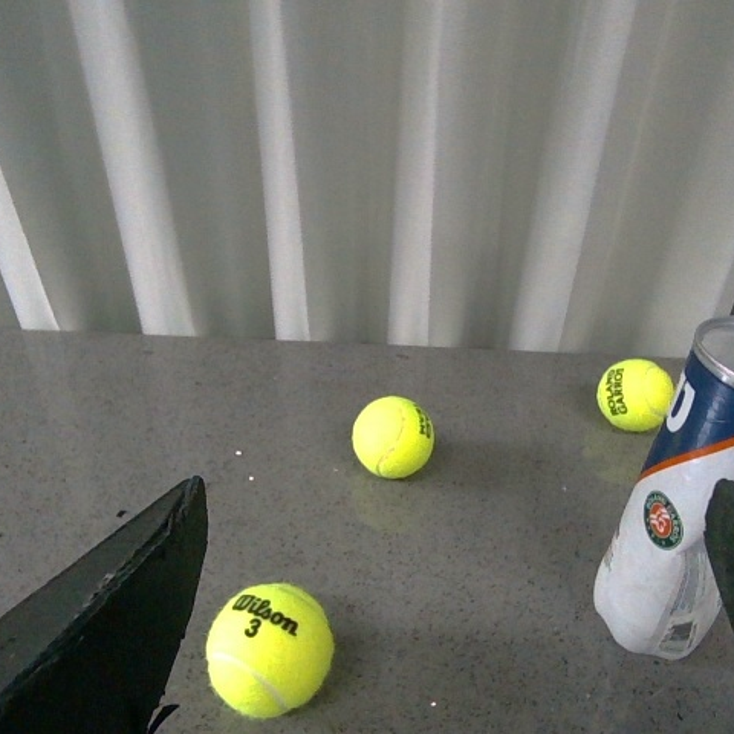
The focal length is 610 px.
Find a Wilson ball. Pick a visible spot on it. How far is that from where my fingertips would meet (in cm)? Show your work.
Where the fingertips would meet: pixel (449, 504), depth ≈ 10.2 cm
Wilson ball: pixel (271, 650), depth ≈ 31.1 cm
Ahead = object depth - fingertip depth = 31.1 - 10.2 = 20.9 cm
Right of the fingertips ≈ -7.3 cm
Down from the fingertips ≈ 11.9 cm
Distance = sqrt(ahead^2 + right^2 + down^2) = sqrt(20.9^2 + (-7.3)^2 + 11.9^2) = 25.1 cm
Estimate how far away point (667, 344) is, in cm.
73.2
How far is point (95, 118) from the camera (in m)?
0.577
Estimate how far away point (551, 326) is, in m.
0.700
